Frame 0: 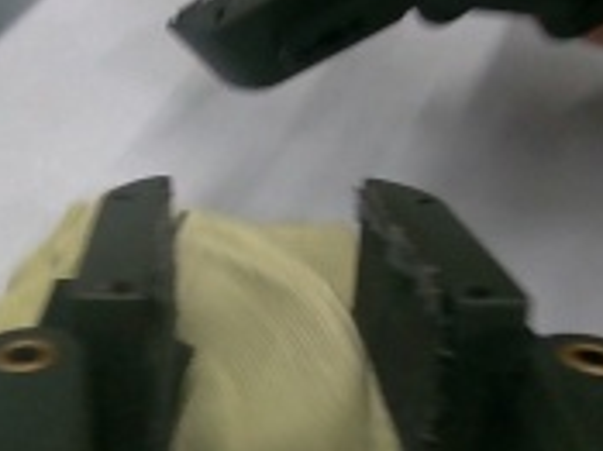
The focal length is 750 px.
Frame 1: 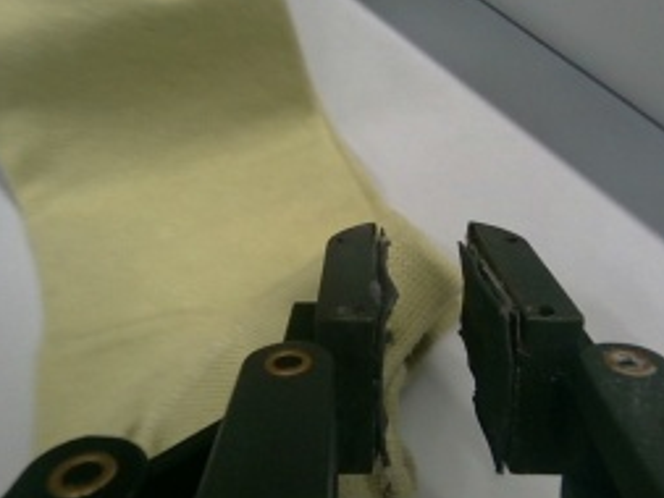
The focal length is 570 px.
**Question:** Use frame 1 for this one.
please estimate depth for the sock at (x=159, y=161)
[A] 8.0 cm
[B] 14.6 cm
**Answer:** [B] 14.6 cm

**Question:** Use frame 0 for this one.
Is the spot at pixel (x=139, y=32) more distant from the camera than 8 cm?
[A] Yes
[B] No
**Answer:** [A] Yes

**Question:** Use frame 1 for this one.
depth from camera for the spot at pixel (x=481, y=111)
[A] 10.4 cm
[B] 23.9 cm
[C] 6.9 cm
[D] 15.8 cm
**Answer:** [D] 15.8 cm

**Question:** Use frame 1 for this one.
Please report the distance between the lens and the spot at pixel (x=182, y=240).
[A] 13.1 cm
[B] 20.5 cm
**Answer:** [A] 13.1 cm

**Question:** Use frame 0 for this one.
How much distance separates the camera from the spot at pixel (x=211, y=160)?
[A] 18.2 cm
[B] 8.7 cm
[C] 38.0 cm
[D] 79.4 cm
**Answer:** [A] 18.2 cm

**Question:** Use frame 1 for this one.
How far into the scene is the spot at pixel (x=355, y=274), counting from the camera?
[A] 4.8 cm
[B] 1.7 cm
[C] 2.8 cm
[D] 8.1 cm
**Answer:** [D] 8.1 cm

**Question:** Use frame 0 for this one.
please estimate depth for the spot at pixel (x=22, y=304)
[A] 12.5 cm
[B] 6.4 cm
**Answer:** [A] 12.5 cm

